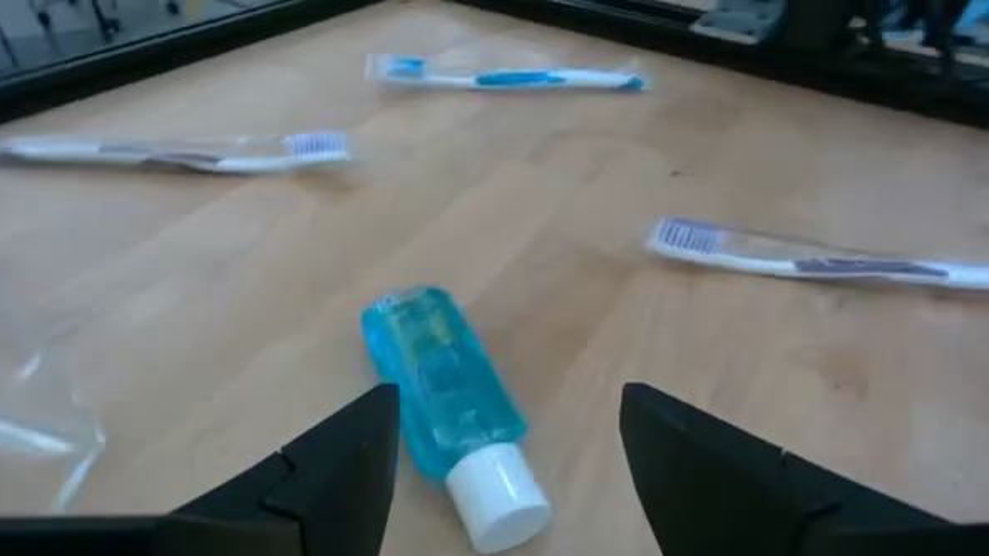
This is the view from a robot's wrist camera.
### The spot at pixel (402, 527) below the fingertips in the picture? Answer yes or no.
yes

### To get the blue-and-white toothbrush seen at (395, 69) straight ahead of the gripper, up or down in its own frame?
up

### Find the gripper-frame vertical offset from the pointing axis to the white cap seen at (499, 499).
down 1.4 in

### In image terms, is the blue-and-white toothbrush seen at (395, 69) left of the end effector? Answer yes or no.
yes

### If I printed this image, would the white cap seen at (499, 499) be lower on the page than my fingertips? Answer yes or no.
yes

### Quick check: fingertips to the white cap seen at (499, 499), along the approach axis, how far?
0.6 in

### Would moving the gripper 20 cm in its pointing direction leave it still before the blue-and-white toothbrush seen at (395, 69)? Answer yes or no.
yes

